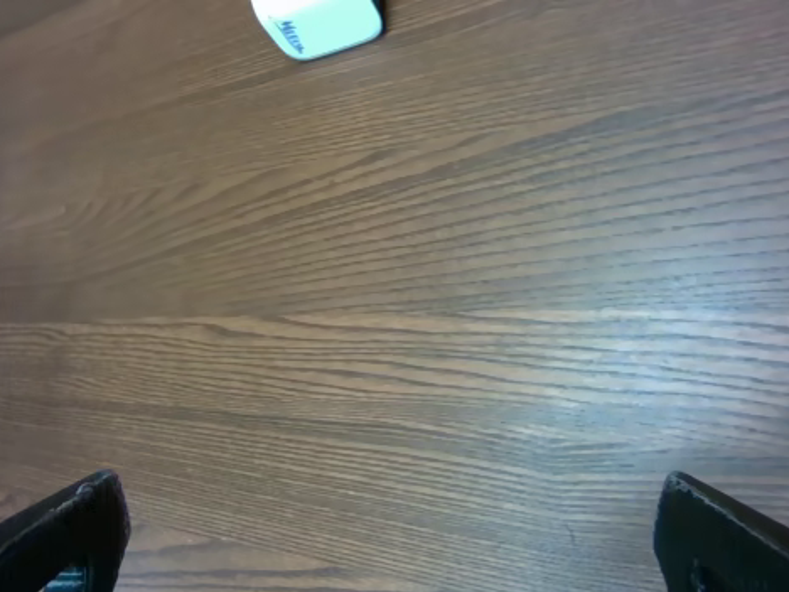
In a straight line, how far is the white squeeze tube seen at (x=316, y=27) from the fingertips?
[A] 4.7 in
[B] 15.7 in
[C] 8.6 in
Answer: B
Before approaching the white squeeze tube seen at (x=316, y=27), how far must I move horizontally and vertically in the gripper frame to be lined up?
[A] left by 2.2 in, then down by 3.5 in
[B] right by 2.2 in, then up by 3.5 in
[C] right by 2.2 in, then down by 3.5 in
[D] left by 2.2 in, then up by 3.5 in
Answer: D
